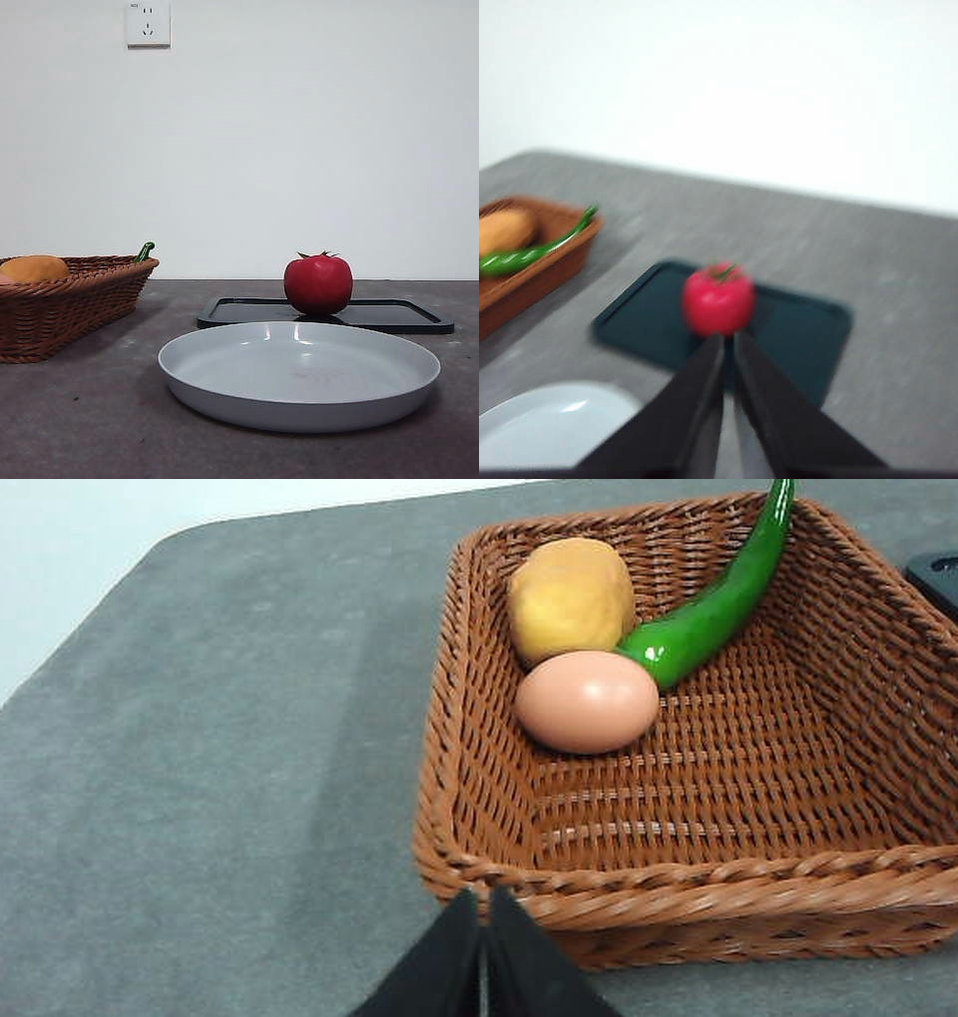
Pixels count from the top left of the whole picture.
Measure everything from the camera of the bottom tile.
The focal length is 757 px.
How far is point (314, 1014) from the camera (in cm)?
24.7
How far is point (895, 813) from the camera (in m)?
0.28
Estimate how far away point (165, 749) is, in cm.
39.1
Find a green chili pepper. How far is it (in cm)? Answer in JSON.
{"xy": [716, 602], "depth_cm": 36.9}
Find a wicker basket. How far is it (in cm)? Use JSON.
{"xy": [723, 826], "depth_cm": 28.7}
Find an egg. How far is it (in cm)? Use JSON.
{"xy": [587, 701], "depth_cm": 30.5}
